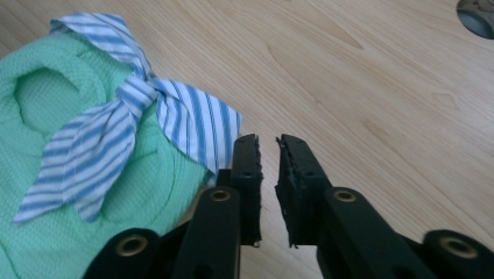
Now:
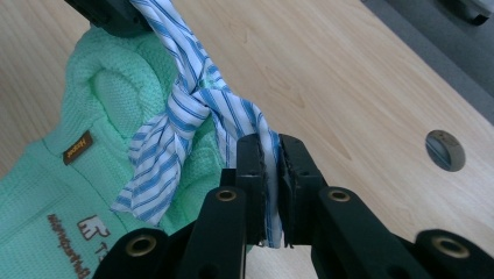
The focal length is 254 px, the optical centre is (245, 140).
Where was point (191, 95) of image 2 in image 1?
moved
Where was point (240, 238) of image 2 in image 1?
on the gripper
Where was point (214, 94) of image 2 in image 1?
moved
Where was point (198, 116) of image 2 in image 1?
moved
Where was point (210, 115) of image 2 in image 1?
moved
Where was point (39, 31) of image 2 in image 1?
out of view
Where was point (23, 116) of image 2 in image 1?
out of view
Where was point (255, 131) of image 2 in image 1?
moved
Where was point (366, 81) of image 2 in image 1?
out of view
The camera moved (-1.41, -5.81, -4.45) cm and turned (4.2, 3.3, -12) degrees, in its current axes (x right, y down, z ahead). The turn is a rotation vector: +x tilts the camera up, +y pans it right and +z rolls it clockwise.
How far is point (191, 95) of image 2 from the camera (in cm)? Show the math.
Same point in image 1: it moved, so can't triangulate
Depth ~ 9.6 cm
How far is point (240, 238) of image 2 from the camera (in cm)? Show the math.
Same point in image 1: it moves with the camera, so can't triangulate
Depth ~ 5.5 cm
